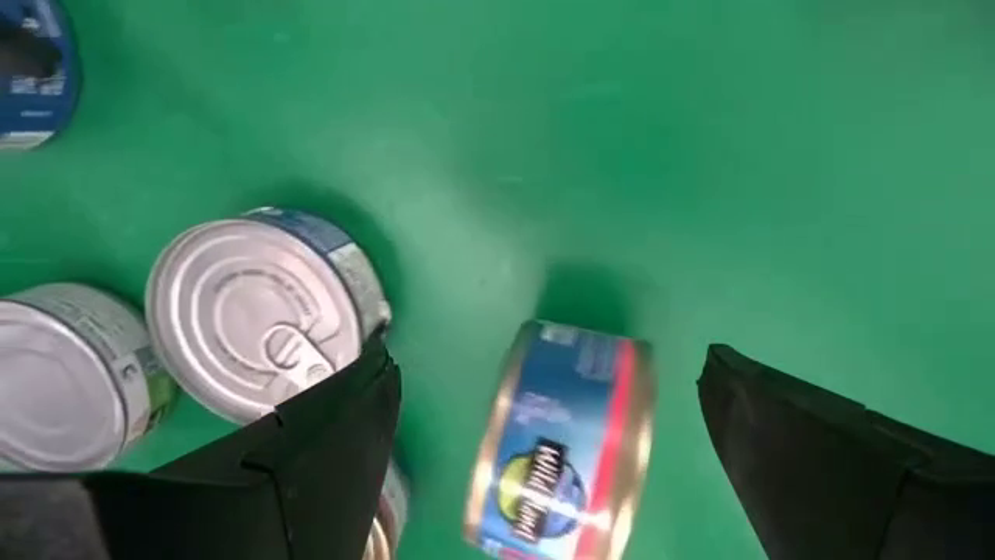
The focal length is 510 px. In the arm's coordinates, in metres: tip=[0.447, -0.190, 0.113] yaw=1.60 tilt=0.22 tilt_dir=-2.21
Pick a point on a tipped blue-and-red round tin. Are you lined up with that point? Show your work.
Tipped blue-and-red round tin: at (558, 441)
Spot straight below the gripper: (570, 282)
Offset right in the picture ≈ 0.001 m
Offset up in the picture ≈ -0.026 m
Picture right, in the arm's axes = (cos(yaw), sin(yaw)) = (cos(1.60), sin(1.60)) = (-0.029, 1.000)
Picture up, in the arm's axes = (-sin(yaw), cos(yaw)) = (-1.000, -0.029)
Move = offset right × picture right + offset up × picture up = 0.001 × (-0.029, 1.000) + (-0.026) × (-1.000, -0.029) = (0.026, 0.002) m
Target = tip + move = (0.447, -0.190) + (0.026, 0.002) = (0.473, -0.188) m
Distance to move = √(0.026² + 0.002²) = 0.026 m
Lined up (within 0.02 m)? 0.026 ≥ 0.02, so no
